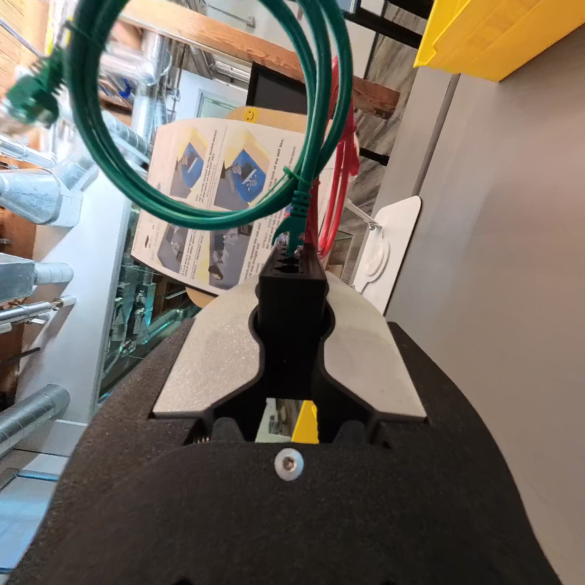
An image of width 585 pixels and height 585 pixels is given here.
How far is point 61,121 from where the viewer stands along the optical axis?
82.41 inches

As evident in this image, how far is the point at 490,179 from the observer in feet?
0.882

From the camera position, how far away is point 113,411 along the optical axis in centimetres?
6.2

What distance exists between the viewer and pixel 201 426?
62 mm

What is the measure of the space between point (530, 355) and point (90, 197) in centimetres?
329.2

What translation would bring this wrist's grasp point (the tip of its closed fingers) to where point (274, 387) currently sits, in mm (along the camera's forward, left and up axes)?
(-45, 6, -47)

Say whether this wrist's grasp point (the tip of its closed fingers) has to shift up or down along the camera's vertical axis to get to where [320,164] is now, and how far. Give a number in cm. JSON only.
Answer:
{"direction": "up", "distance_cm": 4.8}

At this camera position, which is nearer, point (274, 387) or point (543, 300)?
point (274, 387)

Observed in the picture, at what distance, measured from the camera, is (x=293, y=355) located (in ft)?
0.308

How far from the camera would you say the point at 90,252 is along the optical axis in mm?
2520

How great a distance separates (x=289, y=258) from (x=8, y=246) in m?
3.716

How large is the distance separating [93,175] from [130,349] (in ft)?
8.979

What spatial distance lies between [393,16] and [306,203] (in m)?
5.136

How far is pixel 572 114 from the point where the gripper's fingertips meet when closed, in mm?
279

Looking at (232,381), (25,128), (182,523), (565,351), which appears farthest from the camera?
(25,128)

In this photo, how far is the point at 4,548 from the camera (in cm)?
197.0

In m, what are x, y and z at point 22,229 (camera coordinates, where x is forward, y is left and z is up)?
(2.450, 2.699, 0.625)

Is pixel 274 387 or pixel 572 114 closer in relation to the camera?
pixel 274 387

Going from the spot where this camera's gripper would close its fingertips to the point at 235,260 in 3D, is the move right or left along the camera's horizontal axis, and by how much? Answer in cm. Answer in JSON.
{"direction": "left", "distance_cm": 9.4}

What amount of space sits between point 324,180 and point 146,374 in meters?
0.361

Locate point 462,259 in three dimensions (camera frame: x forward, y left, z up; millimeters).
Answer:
(276, -192, 37)

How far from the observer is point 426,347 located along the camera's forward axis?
296mm

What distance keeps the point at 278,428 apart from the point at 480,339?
405.2cm

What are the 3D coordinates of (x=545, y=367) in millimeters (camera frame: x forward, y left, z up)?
(177, -183, -54)

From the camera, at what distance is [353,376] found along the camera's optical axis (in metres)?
0.072

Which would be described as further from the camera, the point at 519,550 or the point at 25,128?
the point at 25,128

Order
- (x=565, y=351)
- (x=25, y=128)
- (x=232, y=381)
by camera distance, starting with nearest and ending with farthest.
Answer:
(x=232, y=381) < (x=565, y=351) < (x=25, y=128)
